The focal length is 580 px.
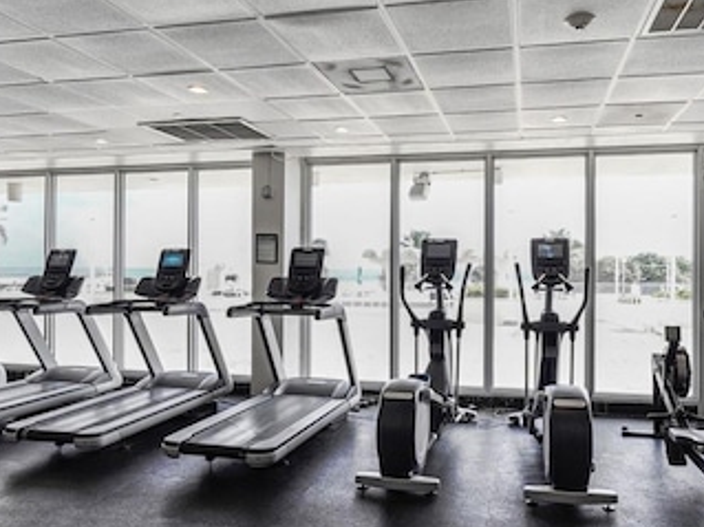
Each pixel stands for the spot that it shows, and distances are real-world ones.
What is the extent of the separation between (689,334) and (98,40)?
620 cm

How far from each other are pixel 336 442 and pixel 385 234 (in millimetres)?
2800

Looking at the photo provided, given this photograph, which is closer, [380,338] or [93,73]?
[93,73]

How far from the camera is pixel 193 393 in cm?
641

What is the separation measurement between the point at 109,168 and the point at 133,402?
3.75 metres

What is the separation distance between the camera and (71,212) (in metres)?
8.79

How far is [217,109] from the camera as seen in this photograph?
5372 mm

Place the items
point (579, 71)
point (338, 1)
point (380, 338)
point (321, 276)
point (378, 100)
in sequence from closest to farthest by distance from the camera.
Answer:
point (338, 1)
point (579, 71)
point (378, 100)
point (321, 276)
point (380, 338)

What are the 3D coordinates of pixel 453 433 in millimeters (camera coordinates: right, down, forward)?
(1020, 1655, 5511)

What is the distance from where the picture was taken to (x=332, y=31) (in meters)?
3.53

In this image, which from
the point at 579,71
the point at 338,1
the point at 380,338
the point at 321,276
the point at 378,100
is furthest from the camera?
the point at 380,338

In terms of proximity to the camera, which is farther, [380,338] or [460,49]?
[380,338]

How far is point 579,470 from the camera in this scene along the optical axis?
3641 millimetres

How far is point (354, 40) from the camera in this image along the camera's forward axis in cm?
364

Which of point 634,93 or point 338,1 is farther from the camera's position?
point 634,93

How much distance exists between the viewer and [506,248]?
6.73 m

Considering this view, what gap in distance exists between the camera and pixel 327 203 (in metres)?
7.47

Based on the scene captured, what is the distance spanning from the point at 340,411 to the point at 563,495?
2.40 meters

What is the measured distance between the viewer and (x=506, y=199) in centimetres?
673

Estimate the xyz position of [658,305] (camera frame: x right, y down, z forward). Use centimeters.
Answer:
(352, 48, 621)

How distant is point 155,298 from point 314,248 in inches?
68.7

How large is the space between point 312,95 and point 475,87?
134 centimetres

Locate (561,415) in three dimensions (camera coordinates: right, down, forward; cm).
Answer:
(143, 103, 374)
